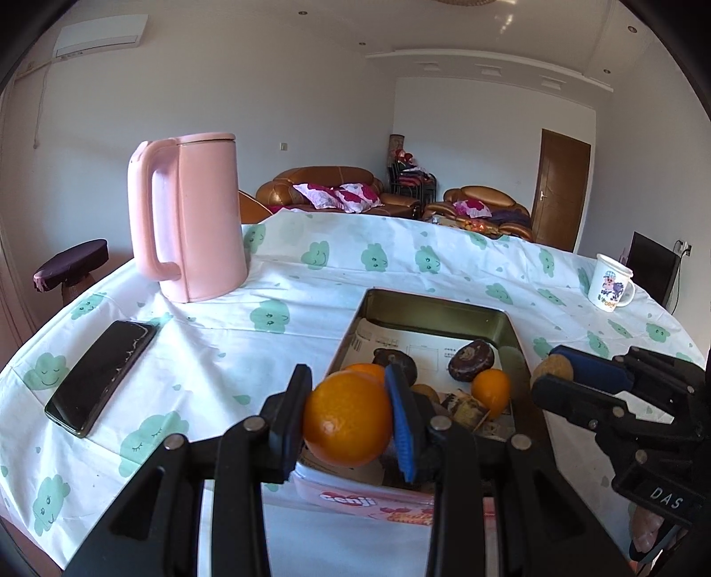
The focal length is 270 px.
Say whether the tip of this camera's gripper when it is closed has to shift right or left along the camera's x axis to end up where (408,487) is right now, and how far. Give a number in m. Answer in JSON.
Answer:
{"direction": "right", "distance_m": 0.038}

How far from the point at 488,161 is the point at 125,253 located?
15.846 feet

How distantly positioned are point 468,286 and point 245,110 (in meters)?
2.731

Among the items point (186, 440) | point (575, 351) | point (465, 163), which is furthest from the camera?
point (465, 163)

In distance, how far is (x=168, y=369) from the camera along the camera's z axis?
0.206 meters

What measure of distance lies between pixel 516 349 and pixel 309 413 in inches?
7.78

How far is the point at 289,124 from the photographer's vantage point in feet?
8.240

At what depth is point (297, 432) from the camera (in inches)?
3.29

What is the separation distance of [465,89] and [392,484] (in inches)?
201.71

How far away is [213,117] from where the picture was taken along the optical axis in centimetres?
179.2

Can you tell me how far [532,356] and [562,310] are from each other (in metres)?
0.182

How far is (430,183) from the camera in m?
3.987

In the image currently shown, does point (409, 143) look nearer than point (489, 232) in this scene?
No

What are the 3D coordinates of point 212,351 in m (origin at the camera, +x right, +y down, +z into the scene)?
(-0.129, 0.046, 0.233)

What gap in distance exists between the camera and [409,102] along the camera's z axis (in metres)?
3.777

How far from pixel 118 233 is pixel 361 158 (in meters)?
3.452

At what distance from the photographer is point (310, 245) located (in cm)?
44.6

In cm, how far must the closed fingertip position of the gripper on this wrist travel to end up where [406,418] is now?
5.3

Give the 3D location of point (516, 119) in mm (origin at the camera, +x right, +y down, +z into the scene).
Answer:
(2657, -2922, 2927)

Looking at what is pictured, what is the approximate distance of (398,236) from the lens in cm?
46.9

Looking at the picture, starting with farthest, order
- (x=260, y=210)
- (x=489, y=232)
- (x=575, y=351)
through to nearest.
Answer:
1. (x=489, y=232)
2. (x=260, y=210)
3. (x=575, y=351)

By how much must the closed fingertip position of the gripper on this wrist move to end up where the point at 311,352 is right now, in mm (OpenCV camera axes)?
(-34, 11, 120)

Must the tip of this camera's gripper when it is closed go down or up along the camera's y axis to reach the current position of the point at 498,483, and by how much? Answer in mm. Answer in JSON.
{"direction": "down", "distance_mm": 18}

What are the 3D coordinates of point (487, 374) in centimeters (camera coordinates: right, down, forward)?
(10.9, 5.5, 18.7)

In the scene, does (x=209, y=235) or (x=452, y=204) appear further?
(x=452, y=204)

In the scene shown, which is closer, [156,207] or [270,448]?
[270,448]

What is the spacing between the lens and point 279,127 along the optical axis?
2424mm
